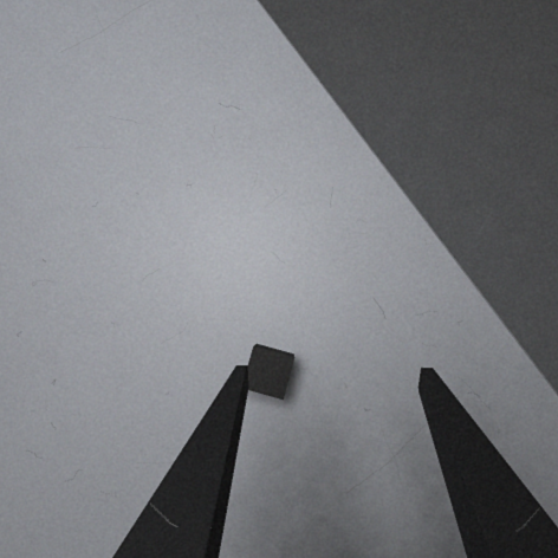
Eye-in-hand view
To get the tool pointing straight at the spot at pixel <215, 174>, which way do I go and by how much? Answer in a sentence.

In the wrist camera view, aligning the jaws with the spot at pixel <215, 174> takes a move of 0.081 metres left and 0.032 metres up.

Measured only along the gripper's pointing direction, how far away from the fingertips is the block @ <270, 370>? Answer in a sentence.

Only counting the approach direction, the block @ <270, 370> is forward of the fingertip plane by 0.079 metres.

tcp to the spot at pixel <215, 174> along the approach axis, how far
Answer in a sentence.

Along the tool axis, the spot at pixel <215, 174> sits beyond the tool tip by 0.178 metres.

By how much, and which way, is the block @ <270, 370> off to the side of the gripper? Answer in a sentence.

To be in line with the block @ <270, 370>, the fingertips should slide 0.035 metres left.

